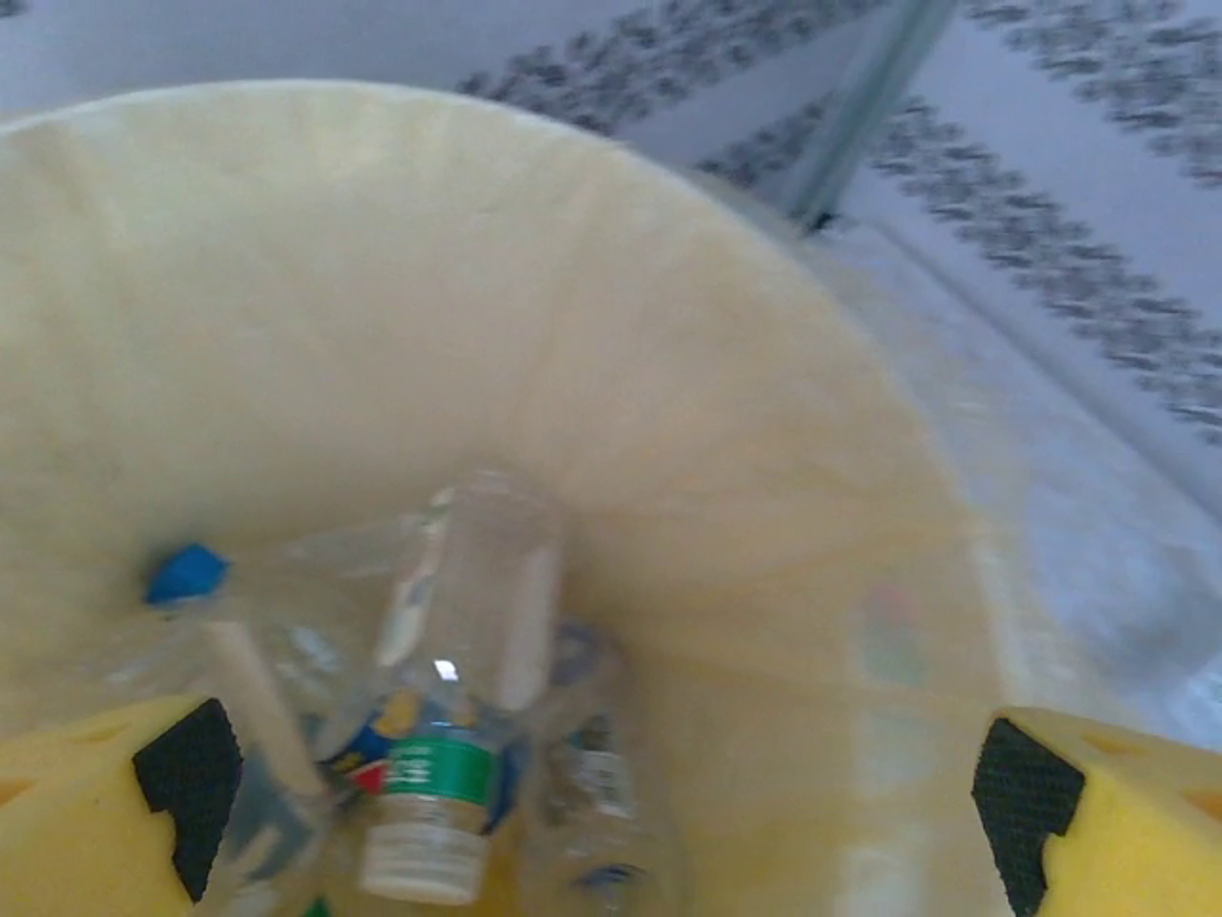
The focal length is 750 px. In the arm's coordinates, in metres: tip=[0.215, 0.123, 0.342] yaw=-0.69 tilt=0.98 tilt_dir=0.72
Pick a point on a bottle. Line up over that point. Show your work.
Bottle: at (482, 660)
Spot straight below the gripper: (474, 825)
Offset right in the picture ≈ -0.001 m
Offset up in the picture ≈ 0.060 m
Picture right, in the arm's axes = (cos(yaw), sin(yaw)) = (cos(-0.69), sin(-0.69)) = (0.771, -0.637)
Picture up, in the arm's axes = (-sin(yaw), cos(yaw)) = (0.637, 0.771)
Move = offset right * picture right + offset up * picture up = -0.001 * (0.771, -0.637) + 0.060 * (0.637, 0.771) = (0.037, 0.047) m
New position = tip + move = (0.215, 0.123) + (0.037, 0.047) = (0.252, 0.170) m
Distance to move = sqrt(0.037^2 + 0.047^2) = 0.060 m
Lined up to begin with (within 0.02 m)? 0.060 >= 0.02, so no
